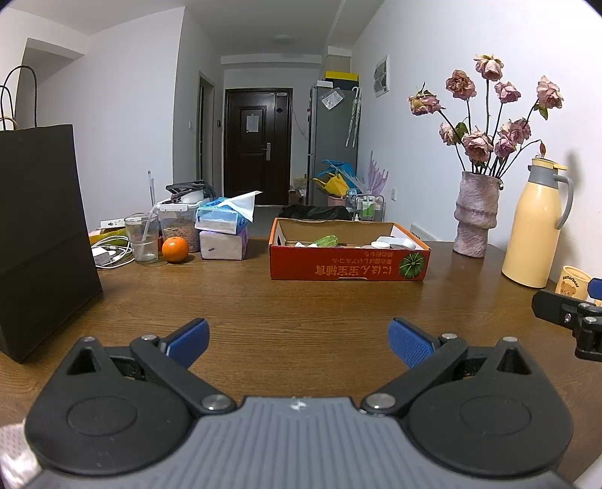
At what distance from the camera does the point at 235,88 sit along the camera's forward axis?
4181mm

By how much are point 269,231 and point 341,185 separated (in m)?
1.136

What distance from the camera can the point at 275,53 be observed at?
12.495 feet

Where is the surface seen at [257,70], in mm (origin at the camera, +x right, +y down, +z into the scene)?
(-721, -3095, 4079)

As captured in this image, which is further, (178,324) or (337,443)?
(178,324)

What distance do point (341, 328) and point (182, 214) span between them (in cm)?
45.7

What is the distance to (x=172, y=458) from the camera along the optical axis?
0.124 ft

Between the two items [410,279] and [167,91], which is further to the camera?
[167,91]

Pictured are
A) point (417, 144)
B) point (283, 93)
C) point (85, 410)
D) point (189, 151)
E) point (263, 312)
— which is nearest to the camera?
point (85, 410)

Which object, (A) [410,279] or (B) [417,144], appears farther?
(B) [417,144]

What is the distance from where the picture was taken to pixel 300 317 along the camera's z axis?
0.426 metres

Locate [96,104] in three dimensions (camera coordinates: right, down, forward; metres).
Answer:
(-2.249, -1.620, 2.191)

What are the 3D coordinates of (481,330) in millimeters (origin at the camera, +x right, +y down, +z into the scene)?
(299, 130, 380)

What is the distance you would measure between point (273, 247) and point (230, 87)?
15.553 ft

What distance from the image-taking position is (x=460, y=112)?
1.077 meters

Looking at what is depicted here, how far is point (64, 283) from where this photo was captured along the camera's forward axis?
347 mm

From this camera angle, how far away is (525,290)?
0.504 m

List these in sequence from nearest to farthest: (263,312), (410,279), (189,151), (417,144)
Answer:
(263,312), (410,279), (417,144), (189,151)

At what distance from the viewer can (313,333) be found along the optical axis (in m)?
0.388

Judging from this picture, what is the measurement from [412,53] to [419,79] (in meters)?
0.261

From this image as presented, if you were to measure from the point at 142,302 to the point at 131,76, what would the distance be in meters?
2.993

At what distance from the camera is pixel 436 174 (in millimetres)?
1393

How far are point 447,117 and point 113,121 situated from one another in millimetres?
3047
